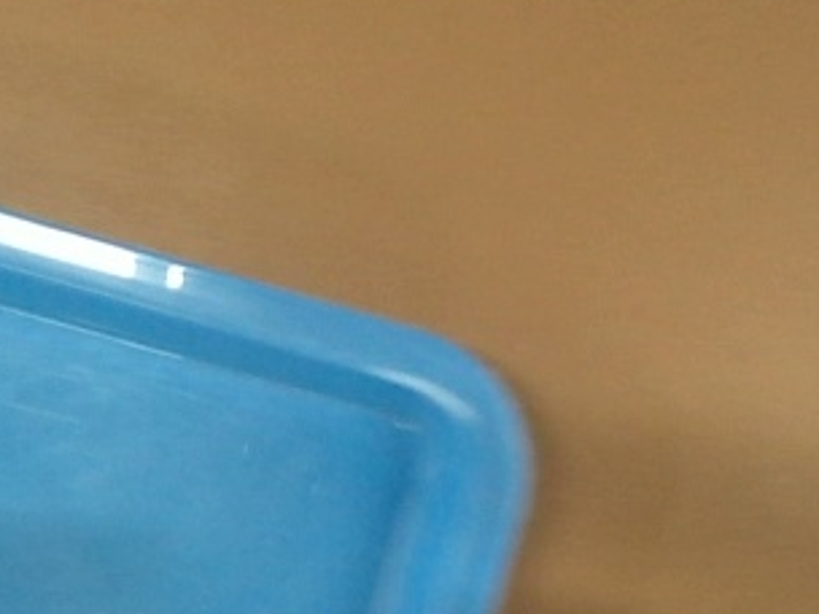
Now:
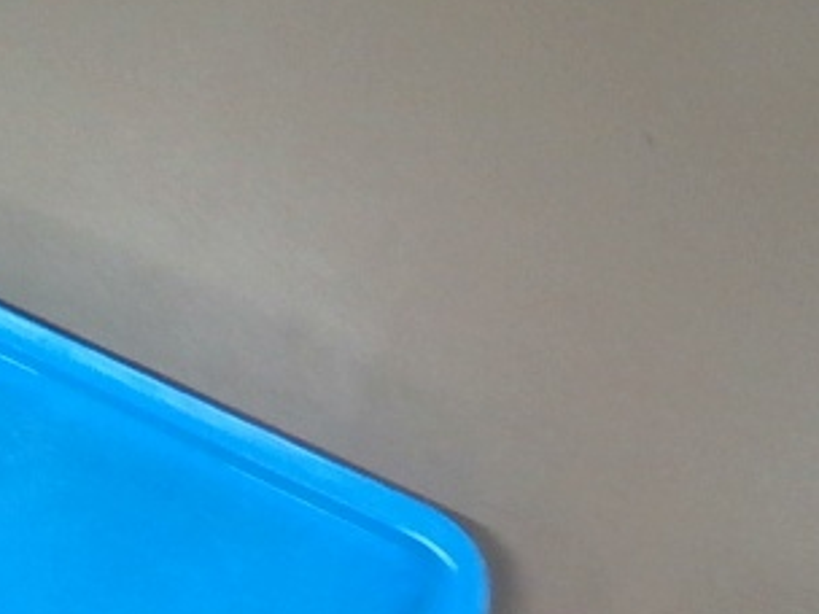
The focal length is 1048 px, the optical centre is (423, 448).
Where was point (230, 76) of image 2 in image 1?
out of view
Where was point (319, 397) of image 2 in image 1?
[188, 187]
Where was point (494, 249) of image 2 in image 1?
out of view
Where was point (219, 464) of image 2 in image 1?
[37, 320]
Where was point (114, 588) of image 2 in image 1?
out of view
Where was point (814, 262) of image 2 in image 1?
out of view
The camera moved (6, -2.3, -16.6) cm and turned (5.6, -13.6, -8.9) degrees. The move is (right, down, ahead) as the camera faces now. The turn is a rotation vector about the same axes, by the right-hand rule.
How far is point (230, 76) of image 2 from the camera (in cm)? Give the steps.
Match in image 1: out of view, so can't triangulate
Estimated depth ≈ 46.8 cm
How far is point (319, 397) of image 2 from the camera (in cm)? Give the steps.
Match in image 1: (188, 187)
Lens distortion: small
With the camera's turn undone = (188, 187) rotated by (-5.6, 13.6, 8.9) degrees = (475, 285)
Disparity in x = 475 − 319 = 156 px
Pixels from centre = 475 − 423 = 52 px
Depth = (focal length × move right − pixels from centre × move ahead) ÷ disparity = (1048 × 6 − 52 × (-16.6)) ÷ 156 = (6288 − (-863.2)) ÷ 156 = 7151.2 ÷ 156 = 45.8 cm
